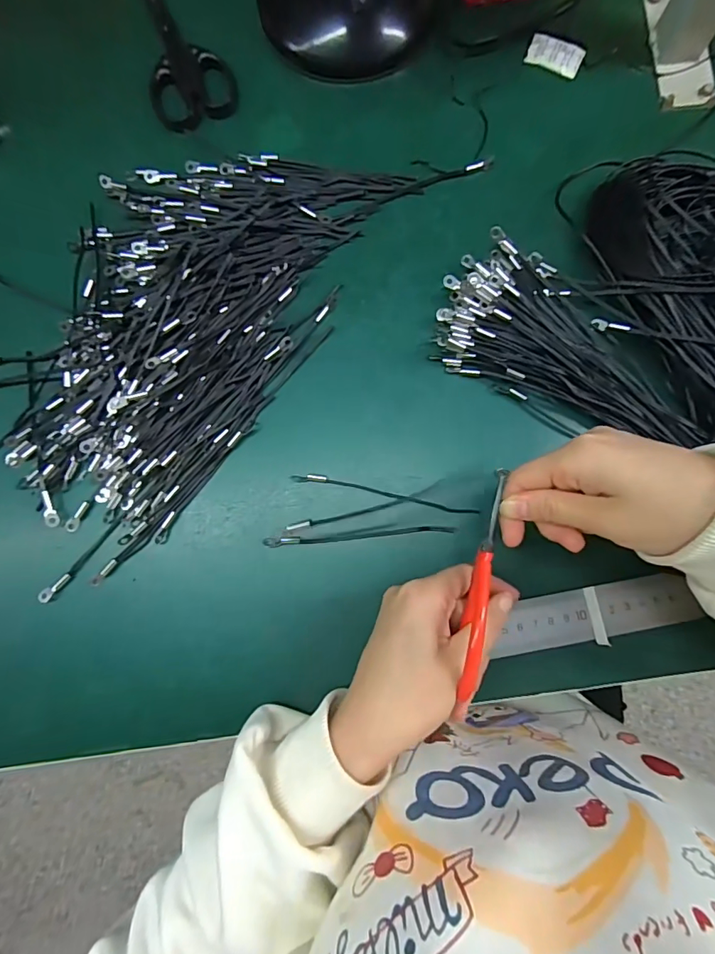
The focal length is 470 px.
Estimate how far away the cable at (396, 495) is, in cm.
31.3
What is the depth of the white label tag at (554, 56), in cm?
34.9
